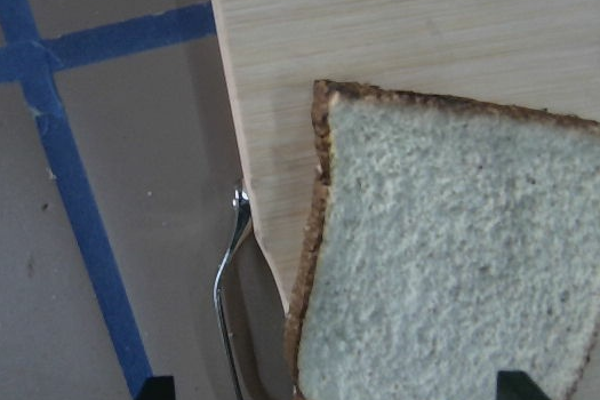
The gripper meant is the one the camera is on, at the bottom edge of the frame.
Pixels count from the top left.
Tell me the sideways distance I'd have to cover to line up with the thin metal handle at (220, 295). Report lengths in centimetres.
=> 3.8 to the left
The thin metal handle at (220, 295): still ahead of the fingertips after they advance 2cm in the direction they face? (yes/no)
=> yes
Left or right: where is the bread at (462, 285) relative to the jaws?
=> right
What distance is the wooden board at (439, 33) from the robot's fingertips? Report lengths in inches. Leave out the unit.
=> 4.4
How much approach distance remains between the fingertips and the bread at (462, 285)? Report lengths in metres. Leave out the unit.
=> 0.007
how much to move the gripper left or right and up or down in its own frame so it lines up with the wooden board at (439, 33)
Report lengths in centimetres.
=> 3.3 to the right, then 10.6 up
